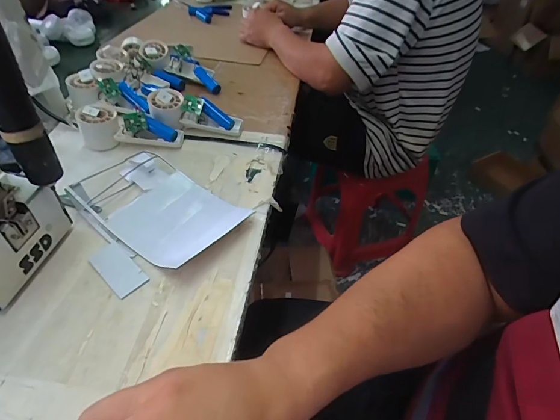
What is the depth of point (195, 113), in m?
0.561
